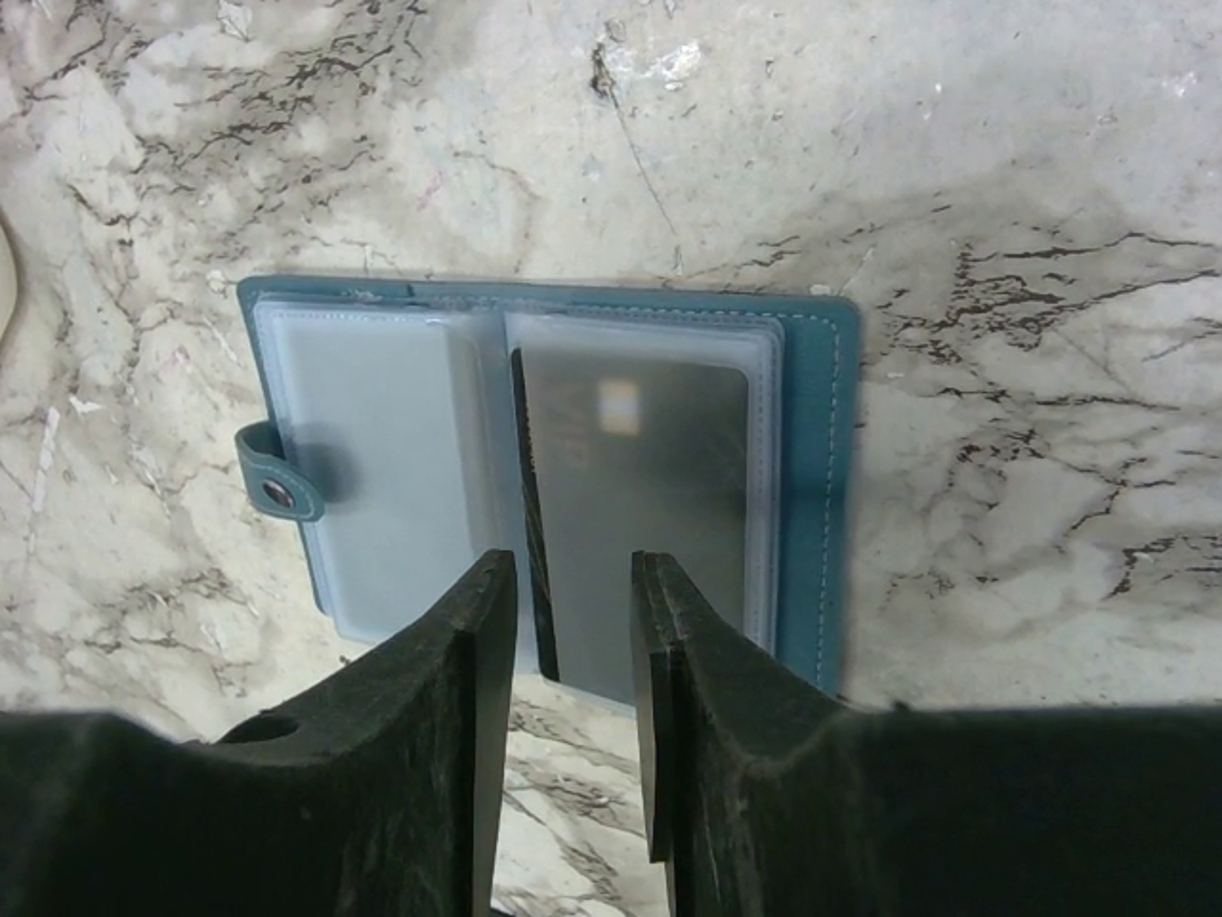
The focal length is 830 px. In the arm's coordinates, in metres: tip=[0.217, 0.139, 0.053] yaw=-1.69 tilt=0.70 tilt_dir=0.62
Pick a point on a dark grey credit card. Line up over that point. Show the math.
Dark grey credit card: pixel (632, 421)
Where the gripper would land: (651, 503)
Error right in the image ≈ -0.005 m
Error up in the image ≈ 0.018 m
Image right, in the arm's axes = (cos(yaw), sin(yaw)) = (cos(-1.69), sin(-1.69)) = (-0.119, -0.993)
Image up, in the arm's axes = (-sin(yaw), cos(yaw)) = (0.993, -0.119)
Move = error right × image right + error up × image up = -0.005 × (-0.119, -0.993) + 0.018 × (0.993, -0.119) = (0.018, 0.003) m
New position = tip + move = (0.217, 0.139) + (0.018, 0.003) = (0.235, 0.142) m
Length of the move = √(0.018² + 0.003²) = 0.018 m
Lined up already (within 0.02 m)? 0.018 < 0.02, so yes
